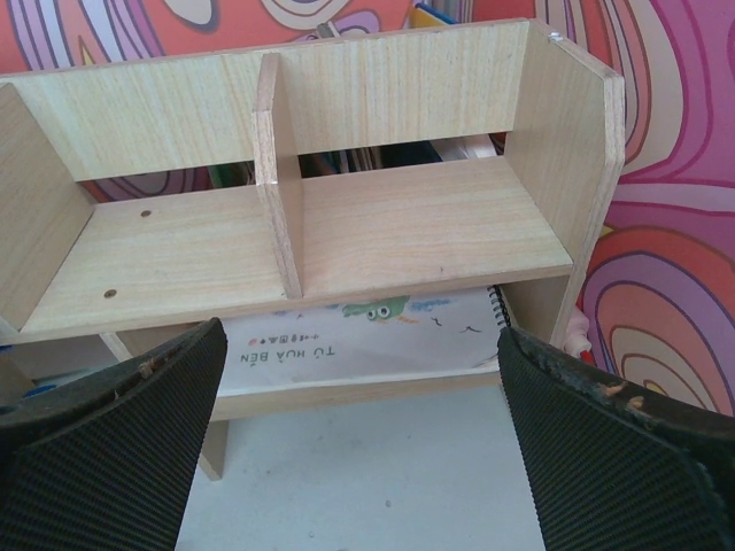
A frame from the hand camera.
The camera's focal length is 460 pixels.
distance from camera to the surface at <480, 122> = 36.8 cm
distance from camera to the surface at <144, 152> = 35.7 cm
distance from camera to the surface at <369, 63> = 32.7 cm
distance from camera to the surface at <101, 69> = 31.3 cm
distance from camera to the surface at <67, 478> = 7.1 cm
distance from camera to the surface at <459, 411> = 50.4 cm
